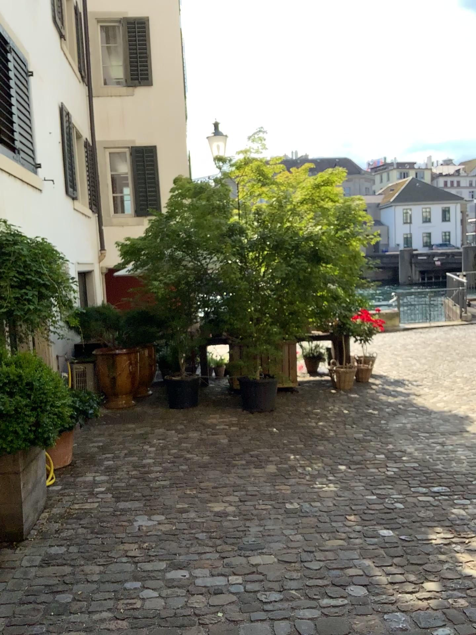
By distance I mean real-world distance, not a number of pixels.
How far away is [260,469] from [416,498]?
1.26m

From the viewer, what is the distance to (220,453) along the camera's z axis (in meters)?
4.75

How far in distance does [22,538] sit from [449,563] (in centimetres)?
243

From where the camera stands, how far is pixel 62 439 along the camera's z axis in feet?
14.5

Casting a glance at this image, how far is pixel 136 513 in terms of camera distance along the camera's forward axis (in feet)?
11.5

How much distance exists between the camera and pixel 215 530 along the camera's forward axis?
10.6 feet

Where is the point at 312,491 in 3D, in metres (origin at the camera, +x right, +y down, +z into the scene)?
(0.53, 1.27, 3.84)

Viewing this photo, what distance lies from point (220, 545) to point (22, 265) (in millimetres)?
2628

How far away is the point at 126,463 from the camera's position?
179 inches

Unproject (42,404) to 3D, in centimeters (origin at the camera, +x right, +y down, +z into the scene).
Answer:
(-121, 54, 326)

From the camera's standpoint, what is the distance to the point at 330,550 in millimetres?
2963

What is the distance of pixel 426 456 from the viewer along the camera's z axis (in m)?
4.48

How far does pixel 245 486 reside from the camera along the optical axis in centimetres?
397

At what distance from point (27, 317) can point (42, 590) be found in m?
2.06

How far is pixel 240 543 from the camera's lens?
3.07 m

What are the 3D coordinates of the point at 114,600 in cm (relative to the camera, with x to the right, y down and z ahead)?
(-59, 135, 253)
